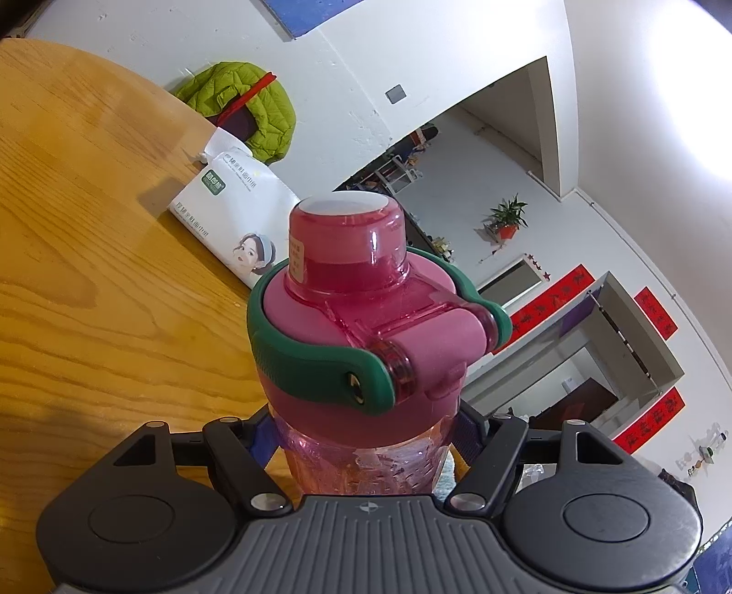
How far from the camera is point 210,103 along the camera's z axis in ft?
3.23

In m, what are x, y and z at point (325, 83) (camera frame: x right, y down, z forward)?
(-0.209, -1.105, 1.296)

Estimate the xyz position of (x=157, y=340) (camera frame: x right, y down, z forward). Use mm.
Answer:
(-123, 11, 169)

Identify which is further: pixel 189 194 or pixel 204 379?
pixel 189 194

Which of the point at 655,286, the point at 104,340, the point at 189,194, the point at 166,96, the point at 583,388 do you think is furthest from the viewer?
the point at 583,388

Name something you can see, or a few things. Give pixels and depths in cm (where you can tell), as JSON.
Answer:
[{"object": "bottle", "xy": [362, 347]}, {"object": "jacket", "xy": [252, 105], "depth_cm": 107.7}, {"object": "tissue pack", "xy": [238, 215], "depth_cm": 26.1}, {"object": "table", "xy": [83, 256], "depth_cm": 14.1}]

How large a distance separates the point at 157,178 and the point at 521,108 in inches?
138.04

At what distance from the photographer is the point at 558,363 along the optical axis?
3768 mm

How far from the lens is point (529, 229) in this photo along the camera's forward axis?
9.546ft

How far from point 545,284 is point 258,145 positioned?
2.54 meters

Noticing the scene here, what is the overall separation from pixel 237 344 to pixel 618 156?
9.690 feet

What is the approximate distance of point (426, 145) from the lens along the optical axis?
3.73 meters

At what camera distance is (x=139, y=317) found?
0.542ft

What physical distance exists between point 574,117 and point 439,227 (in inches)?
69.45

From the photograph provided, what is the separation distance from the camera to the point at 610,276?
2.48 metres

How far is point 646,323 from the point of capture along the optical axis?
2201 millimetres

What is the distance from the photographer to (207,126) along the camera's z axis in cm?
49.2

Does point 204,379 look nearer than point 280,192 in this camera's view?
Yes
